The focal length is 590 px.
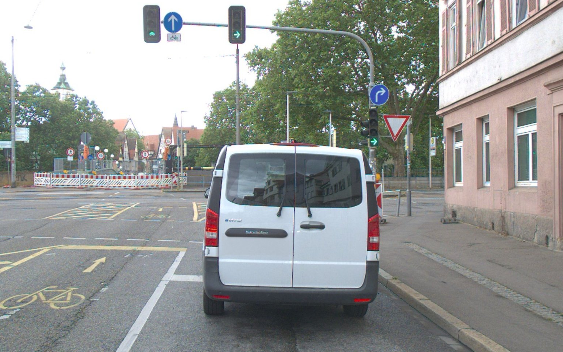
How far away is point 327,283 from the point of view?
5.85 metres

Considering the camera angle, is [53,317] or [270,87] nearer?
[53,317]

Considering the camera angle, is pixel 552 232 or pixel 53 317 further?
pixel 552 232

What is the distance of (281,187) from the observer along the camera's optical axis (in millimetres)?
5794

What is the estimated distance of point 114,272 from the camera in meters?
9.10

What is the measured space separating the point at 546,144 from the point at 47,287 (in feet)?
32.3

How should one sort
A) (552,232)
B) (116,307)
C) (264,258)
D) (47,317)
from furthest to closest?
(552,232) → (116,307) → (47,317) → (264,258)

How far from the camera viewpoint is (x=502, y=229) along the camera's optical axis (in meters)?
14.6

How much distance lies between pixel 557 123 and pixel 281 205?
8.13 meters

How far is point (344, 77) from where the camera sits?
4262 cm

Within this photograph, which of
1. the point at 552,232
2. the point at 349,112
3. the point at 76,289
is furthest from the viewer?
the point at 349,112

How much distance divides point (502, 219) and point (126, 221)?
1037 centimetres

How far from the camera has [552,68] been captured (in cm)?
1188

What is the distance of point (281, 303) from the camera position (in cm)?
575

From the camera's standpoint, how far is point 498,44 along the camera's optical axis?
14.6 m

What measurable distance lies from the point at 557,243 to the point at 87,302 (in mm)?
9046

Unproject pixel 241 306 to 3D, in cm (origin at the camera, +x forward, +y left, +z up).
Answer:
(570, 39, -121)

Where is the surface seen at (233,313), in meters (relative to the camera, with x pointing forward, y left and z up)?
(5.69, 0.46, -1.27)

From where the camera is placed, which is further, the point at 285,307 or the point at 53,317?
the point at 53,317

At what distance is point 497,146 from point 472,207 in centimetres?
246

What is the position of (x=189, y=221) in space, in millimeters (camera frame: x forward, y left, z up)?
(17682, 2779, -1317)

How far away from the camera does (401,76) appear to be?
1711 inches

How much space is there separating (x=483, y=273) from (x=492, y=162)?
6530 millimetres
